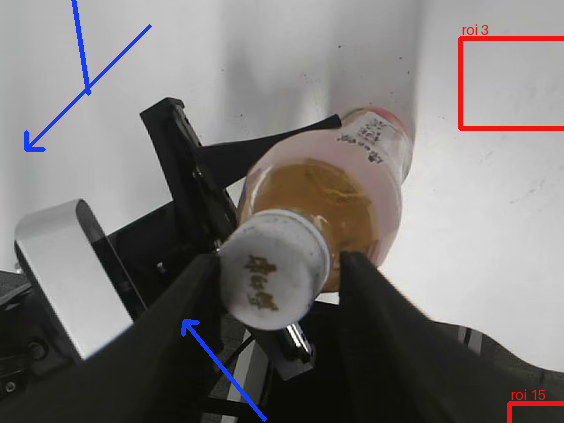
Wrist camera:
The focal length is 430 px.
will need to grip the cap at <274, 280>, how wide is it 2.6 centimeters
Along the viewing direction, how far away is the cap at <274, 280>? 10.5 centimeters
